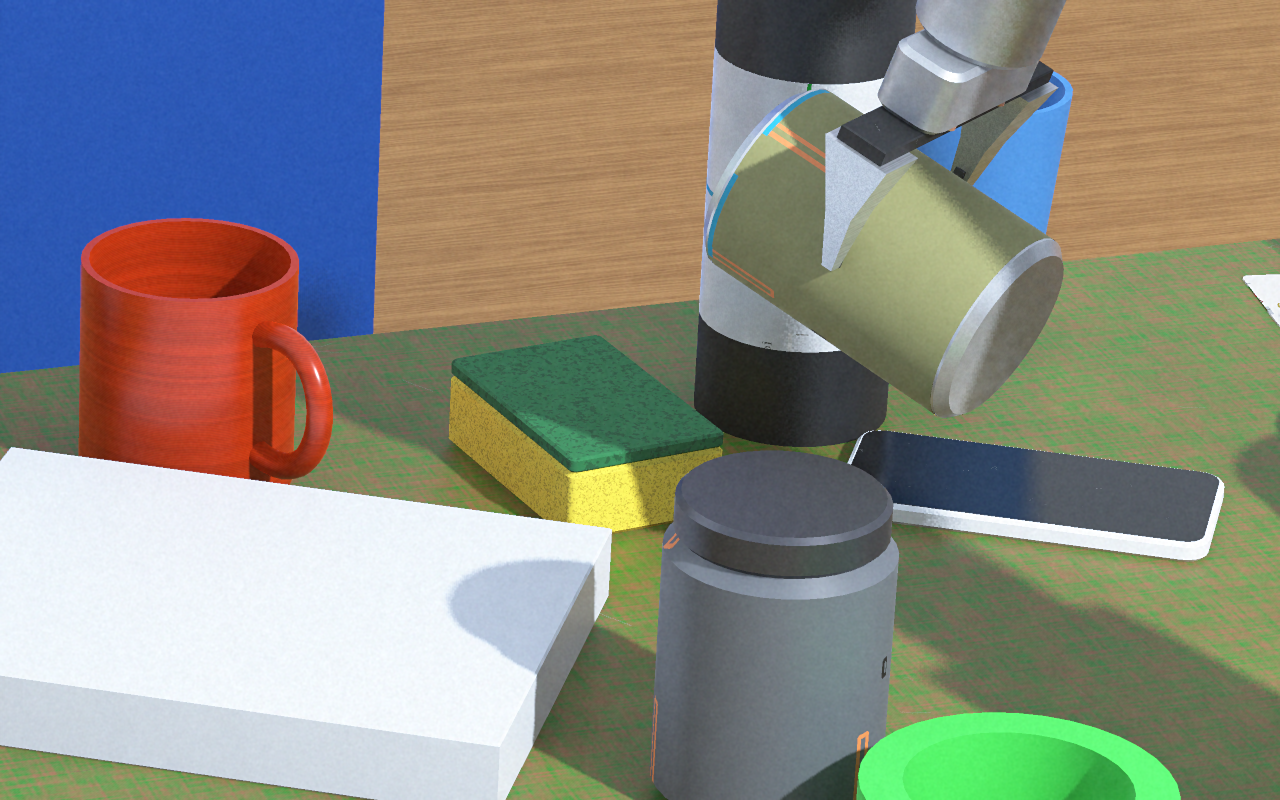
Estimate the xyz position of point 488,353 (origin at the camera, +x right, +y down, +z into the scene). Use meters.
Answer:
(-0.058, -0.018, 2.183)

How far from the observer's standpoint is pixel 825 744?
1.894 metres

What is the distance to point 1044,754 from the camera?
1.886 metres

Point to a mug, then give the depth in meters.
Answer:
(197,352), 2.090 meters

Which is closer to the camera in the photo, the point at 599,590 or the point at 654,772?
the point at 654,772

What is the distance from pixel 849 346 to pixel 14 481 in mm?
314

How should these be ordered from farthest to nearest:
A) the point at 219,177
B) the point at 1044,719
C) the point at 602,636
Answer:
the point at 219,177
the point at 602,636
the point at 1044,719

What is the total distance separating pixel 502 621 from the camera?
1986 mm

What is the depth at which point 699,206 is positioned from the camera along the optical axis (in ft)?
13.420

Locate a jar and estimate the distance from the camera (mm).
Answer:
[773, 629], 1872 mm

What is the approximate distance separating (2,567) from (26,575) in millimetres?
11

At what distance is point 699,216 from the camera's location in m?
4.073

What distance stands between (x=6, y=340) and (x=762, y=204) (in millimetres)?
1621

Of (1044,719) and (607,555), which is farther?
(607,555)

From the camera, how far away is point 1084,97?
433.3 centimetres

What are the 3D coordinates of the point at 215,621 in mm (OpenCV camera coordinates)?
(-147, 77, 1975)

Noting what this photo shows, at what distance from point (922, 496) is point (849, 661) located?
268 millimetres

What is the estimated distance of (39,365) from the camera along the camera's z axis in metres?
3.568

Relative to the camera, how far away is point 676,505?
6.203 feet
